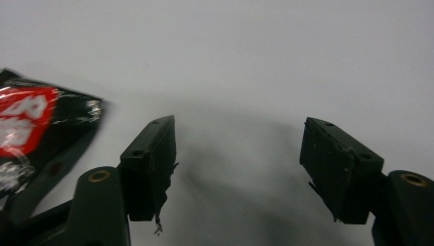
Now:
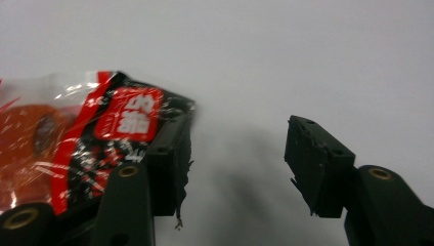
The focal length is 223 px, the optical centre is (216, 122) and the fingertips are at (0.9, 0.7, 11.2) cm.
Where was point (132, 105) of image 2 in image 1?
[12, 110]
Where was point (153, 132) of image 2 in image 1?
[34, 142]
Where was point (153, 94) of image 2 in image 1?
[46, 95]
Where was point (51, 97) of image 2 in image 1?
out of view
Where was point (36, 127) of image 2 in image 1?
out of view
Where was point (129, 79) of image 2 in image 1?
[18, 77]
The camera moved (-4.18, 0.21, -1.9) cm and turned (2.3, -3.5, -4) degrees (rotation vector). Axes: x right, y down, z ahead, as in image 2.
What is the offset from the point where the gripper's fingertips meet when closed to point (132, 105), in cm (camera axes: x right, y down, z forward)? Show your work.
Same point in image 1: (12, 110)
Lens distortion: small
Without the rotation = (12, 110) rotated by (-2.3, 3.5, 4) degrees = (37, 106)
Parallax in x = 37 - 132 = -95 px
Pixels from centre = 37 - 216 = -179 px
Depth = (focal length * move right - pixels from centre * move ahead) / parallax = (223 * (-4.18) - (-179) * (-1.9)) / (-95) = (-932.14 - 340.1) / (-95) = -1272.24 / (-95) = 13.4 cm
Right of the camera = (x - centre x) * depth / focal length = (132 - 216) * 13.4 / 223 = -5.0 cm
Down from the camera = (y - centre y) * depth / focal length = (105 - 122) * 13.4 / 223 = -1.0 cm
From the fingertips = (right, down, depth) - fingertips = (-5.0, -1.0, 13.4) - (0.9, 0.7, 11.2) = (-5.9, -1.7, 2.2) cm
Between the fingers? no
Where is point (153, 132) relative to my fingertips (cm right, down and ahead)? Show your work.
Same point in image 1: (34, 142)
Lens distortion: small
Without the rotation = (34, 142) rotated by (-2.3, 3.5, 4) degrees = (54, 138)
Parallax in x = 54 - 153 = -99 px
Pixels from centre = 54 - 216 = -162 px
Depth = (focal length * move right - pixels from centre * move ahead) / parallax = (223 * (-4.18) - (-162) * (-1.9)) / (-99) = (-932.14 - 307.8) / (-99) = -1239.94 / (-99) = 12.5 cm
Right of the camera = (x - centre x) * depth / focal length = (153 - 216) * 12.5 / 223 = -3.5 cm
Down from the camera = (y - centre y) * depth / focal length = (132 - 122) * 12.5 / 223 = 0.6 cm
From the fingertips = (right, down, depth) - fingertips = (-3.5, 0.6, 12.5) - (0.9, 0.7, 11.2) = (-4.4, -0.1, 1.3) cm
Between the fingers? maybe
